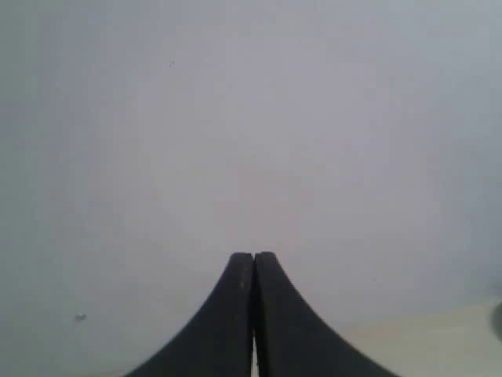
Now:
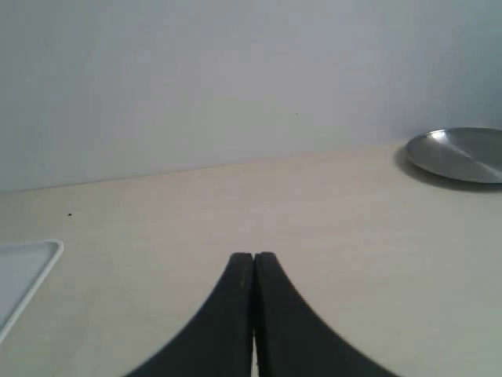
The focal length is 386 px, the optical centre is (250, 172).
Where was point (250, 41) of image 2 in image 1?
[322, 224]
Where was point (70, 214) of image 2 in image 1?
out of view
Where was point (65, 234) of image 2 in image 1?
out of view
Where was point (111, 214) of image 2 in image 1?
out of view
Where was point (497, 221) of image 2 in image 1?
out of view
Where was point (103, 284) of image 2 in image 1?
out of view
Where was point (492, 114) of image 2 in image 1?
out of view
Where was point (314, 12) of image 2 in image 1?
[378, 195]
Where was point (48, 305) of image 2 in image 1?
out of view
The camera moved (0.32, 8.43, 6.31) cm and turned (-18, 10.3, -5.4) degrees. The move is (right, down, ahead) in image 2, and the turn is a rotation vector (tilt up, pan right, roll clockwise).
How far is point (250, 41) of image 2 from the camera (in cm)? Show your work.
Match in image 1: (322, 224)
Lens distortion: small
With the camera's turn undone = (322, 224) rotated by (18, -10.3, 5.4) degrees = (252, 105)
Parallax in y = 105 - 41 = 64 px
Pixels from centre = 105 - 172 = -67 px
Depth = (focal length × move down - pixels from centre × move ahead) / parallax = (386 × 8.43 - (-67) × 6.31) / 64 = (3253.98 - (-422.77)) / 64 = 3676.75 / 64 = 57.4 cm
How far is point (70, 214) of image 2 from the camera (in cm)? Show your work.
Match in image 1: out of view, so can't triangulate
Depth by eye ≈ 58.8 cm
